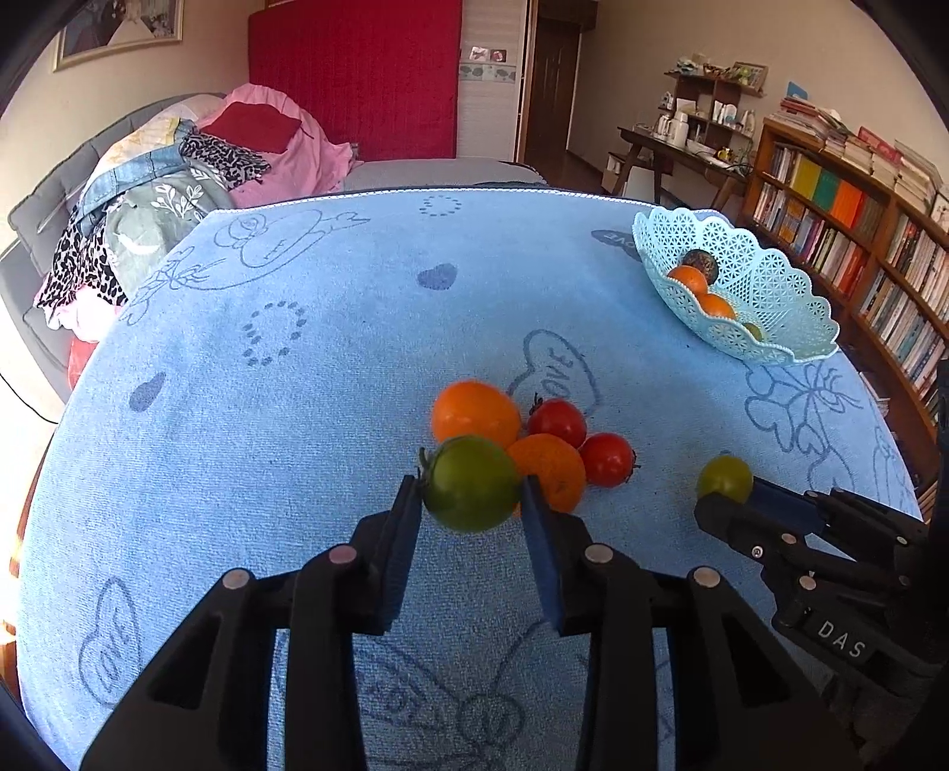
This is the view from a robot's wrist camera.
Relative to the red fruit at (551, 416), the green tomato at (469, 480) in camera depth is closer.
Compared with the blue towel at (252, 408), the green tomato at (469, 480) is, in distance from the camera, closer.
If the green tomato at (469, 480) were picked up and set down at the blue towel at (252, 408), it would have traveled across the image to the left.
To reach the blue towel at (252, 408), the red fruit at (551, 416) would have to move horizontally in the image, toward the left.
